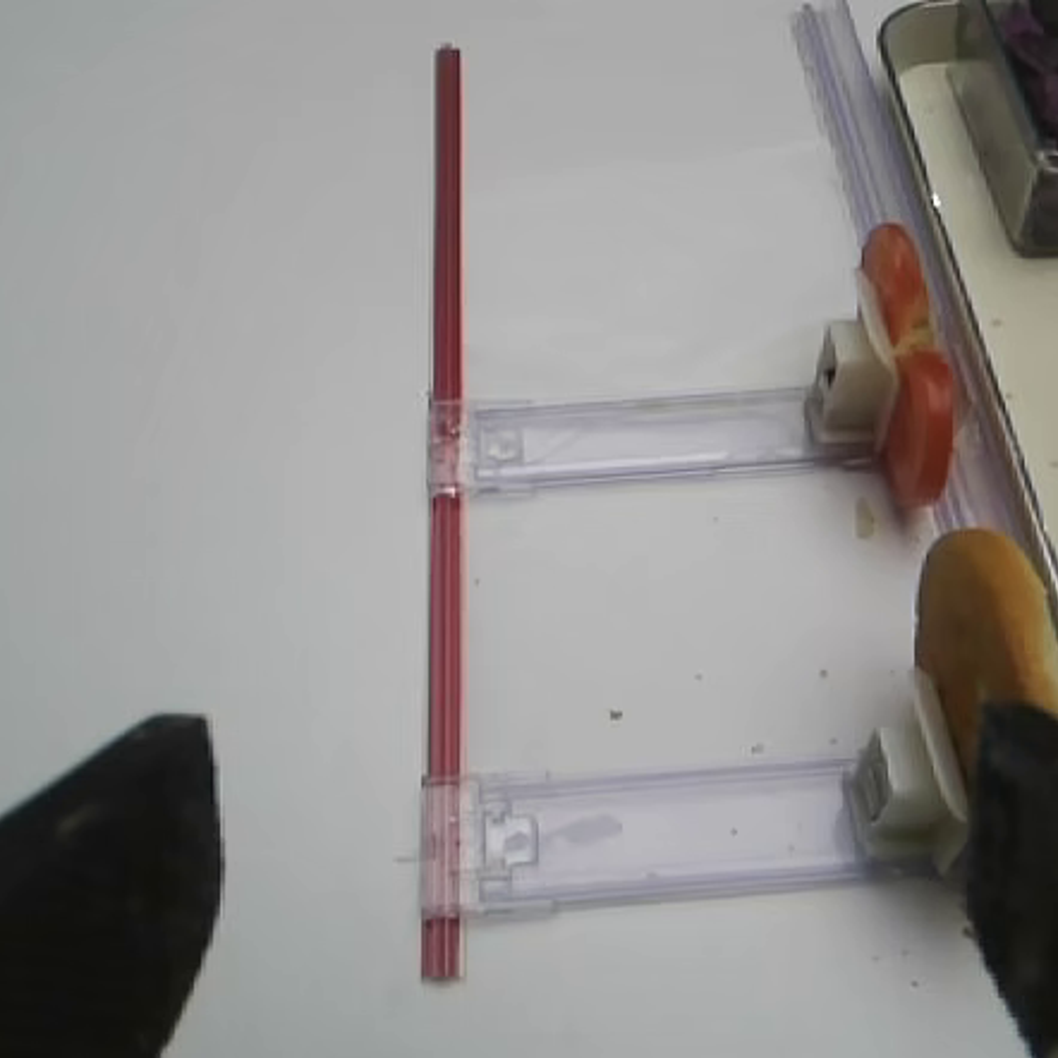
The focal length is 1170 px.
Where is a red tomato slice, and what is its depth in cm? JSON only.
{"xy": [922, 429], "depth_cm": 34.1}
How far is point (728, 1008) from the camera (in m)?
0.31
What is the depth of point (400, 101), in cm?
51.3
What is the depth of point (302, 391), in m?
0.43
